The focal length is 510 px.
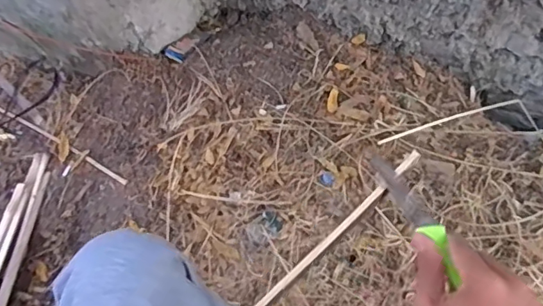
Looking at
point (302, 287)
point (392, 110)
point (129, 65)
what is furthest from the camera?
point (129, 65)

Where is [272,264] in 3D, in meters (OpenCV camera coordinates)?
(0.005, 0.201, 0.936)

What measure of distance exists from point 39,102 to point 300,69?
0.61m

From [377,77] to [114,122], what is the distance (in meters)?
0.58

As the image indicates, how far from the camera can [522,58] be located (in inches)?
37.71

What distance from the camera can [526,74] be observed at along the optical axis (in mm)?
986

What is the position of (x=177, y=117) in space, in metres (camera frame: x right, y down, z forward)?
(-0.194, -0.075, 1.092)

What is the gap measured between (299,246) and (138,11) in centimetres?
57.3

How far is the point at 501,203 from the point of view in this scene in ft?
2.93

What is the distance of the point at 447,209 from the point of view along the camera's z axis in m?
0.92

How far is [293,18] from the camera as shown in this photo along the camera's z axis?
112.8cm

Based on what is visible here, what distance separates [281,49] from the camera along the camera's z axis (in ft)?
3.62

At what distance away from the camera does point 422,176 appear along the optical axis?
95.5 centimetres

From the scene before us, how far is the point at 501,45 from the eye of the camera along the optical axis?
3.119 feet

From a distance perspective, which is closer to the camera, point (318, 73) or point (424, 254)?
point (424, 254)

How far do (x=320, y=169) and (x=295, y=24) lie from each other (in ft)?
1.11

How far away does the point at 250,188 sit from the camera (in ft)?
3.32

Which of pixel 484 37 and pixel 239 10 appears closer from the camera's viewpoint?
pixel 484 37

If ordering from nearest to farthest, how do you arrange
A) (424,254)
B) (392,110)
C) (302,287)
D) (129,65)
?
(424,254) < (302,287) < (392,110) < (129,65)

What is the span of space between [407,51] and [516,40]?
8.78 inches

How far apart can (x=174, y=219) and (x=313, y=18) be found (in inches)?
20.56

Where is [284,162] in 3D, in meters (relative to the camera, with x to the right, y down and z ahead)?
(0.029, 0.018, 1.015)

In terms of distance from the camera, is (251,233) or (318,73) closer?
(251,233)
